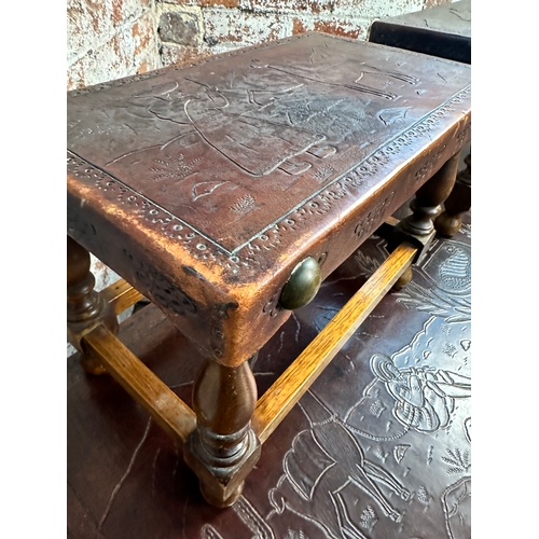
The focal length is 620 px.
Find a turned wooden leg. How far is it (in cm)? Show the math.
Position in the image: (223, 431)
Endpoints: (220, 506), (225, 367)
Span in the image = √((225 − 220)² + (506 − 367)²) = 139 px
Real span ≈ 10.4 cm
Depth = focal length × real span ÷ span in the image = 620 × 10.4 ÷ 139 = 46.4 cm
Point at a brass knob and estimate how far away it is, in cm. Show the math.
Position in the image: (301, 285)
Endpoints: (287, 308), (316, 261)
Span in the image = √((316 − 287)² + (308 − 261)²) = 55 px
Real span ≈ 3.5 cm
Depth = focal length × real span ÷ span in the image = 620 × 3.5 ÷ 55 = 39.5 cm
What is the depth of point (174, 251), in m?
0.38
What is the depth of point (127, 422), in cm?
57.9
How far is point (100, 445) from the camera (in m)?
0.56
